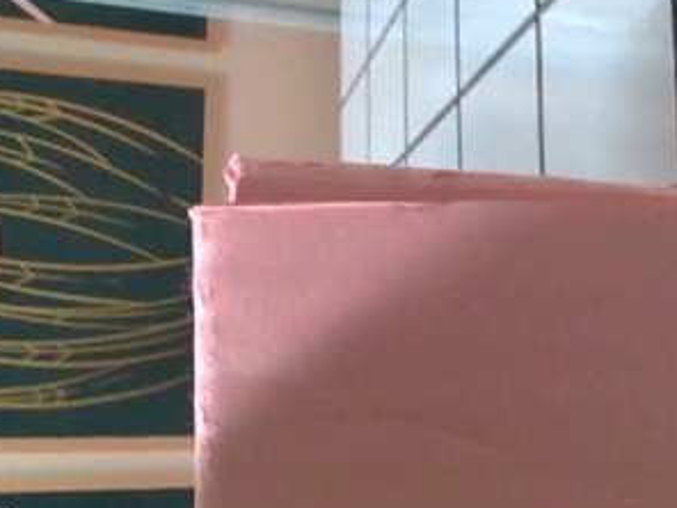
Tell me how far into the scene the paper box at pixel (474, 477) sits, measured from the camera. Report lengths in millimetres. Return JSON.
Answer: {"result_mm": 64}
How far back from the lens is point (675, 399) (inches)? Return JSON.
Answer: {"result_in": 2.5}
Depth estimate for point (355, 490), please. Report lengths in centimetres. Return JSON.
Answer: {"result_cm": 6.5}
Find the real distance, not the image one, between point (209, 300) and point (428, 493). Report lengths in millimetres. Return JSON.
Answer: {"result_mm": 21}
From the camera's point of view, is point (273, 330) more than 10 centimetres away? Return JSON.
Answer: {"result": false}
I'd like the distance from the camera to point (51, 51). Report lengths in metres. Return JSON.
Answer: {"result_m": 0.819}
